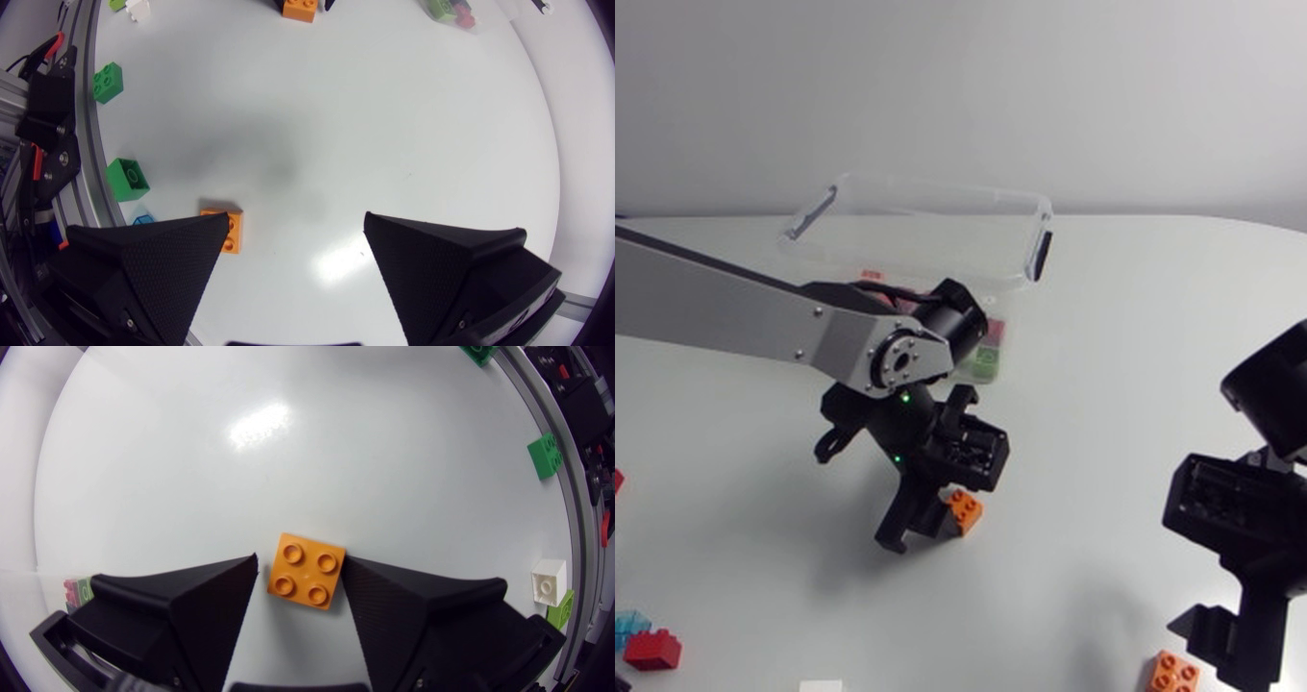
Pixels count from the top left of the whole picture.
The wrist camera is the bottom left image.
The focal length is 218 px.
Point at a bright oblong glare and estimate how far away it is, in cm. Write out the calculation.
Pixel: (257, 425)
Edge pixels: (230, 441), (288, 412)
Size in pixels = sqrt((288 - 230)^2 + (441 - 412)^2) = 65 px
True size ≈ 4.1 cm
Depth = focal length * true size / size in pixels = 218 * 4.1 / 65 = 13.8 cm
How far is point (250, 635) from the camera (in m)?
0.115
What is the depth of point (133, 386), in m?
0.166
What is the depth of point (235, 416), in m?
0.135
